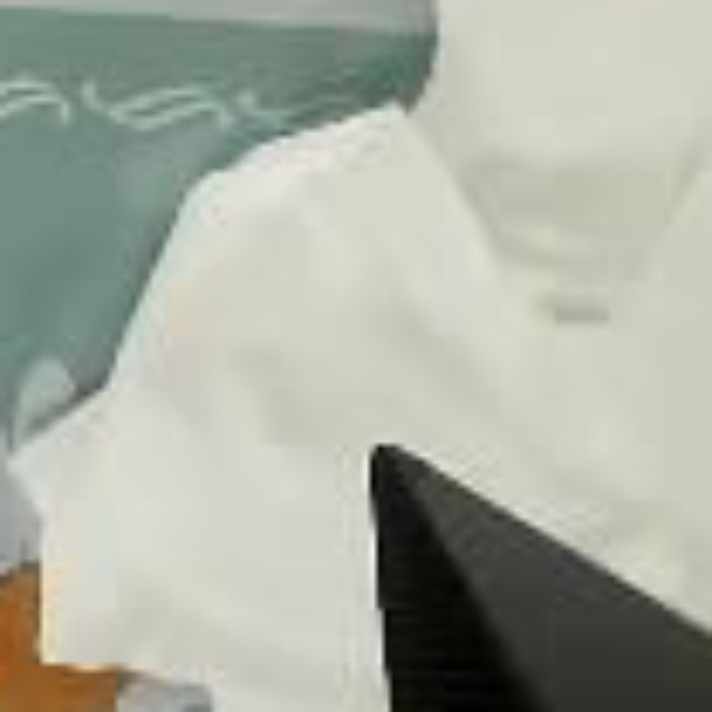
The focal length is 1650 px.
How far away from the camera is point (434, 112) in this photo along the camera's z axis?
0.366 metres

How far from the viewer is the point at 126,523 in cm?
34.6

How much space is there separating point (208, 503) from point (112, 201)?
6.8 cm

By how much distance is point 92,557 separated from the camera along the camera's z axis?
1.124 feet

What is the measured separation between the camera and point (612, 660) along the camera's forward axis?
0.086 meters

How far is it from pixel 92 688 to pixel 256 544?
0.046 metres

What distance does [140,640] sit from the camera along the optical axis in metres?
0.349

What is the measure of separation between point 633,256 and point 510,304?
0.120ft

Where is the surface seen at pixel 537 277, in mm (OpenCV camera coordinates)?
(41, -18, 384)

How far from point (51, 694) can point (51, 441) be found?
0.053 meters

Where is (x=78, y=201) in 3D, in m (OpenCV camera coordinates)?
(-0.057, -0.032, 0.334)

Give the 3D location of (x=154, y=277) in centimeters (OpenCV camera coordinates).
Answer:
(-4.2, -1.6, 34.2)

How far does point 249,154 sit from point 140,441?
6.5cm

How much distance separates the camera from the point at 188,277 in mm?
344

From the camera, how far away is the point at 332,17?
1.160 feet

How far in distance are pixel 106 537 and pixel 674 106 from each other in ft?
0.543

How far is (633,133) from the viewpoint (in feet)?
1.262

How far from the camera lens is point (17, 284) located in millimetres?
330
